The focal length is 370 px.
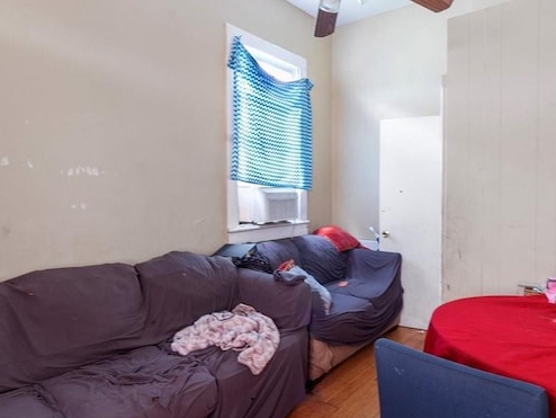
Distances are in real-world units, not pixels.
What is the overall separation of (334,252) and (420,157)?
119 centimetres

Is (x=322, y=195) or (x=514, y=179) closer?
(x=514, y=179)

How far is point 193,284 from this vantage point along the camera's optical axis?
2.31m

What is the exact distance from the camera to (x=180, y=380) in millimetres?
1674

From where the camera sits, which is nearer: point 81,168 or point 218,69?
point 81,168

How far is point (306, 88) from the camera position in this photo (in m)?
3.64

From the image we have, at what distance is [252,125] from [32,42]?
1562 millimetres

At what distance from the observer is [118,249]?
2319 mm

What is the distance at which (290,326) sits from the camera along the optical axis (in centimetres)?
225

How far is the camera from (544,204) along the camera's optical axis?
6.55 feet

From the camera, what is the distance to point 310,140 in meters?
3.73

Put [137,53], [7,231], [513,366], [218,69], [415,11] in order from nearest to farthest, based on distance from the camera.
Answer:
1. [513,366]
2. [7,231]
3. [137,53]
4. [218,69]
5. [415,11]

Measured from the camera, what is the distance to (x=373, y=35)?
3.82 m

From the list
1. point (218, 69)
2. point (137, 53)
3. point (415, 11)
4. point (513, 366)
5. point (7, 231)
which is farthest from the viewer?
point (415, 11)

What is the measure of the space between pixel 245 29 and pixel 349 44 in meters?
1.41

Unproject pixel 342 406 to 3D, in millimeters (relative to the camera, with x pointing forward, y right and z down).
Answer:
(2256, 401, 1211)

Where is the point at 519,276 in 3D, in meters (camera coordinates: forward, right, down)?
(2.10, 1.41, 0.40)

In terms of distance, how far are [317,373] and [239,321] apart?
0.69 metres

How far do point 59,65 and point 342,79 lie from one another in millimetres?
2879

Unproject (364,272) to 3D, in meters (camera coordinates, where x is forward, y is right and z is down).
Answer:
(3.50, 0.83, 0.60)

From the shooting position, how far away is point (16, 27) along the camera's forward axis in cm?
191

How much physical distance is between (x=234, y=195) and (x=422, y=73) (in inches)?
86.3

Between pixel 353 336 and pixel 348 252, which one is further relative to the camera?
pixel 348 252
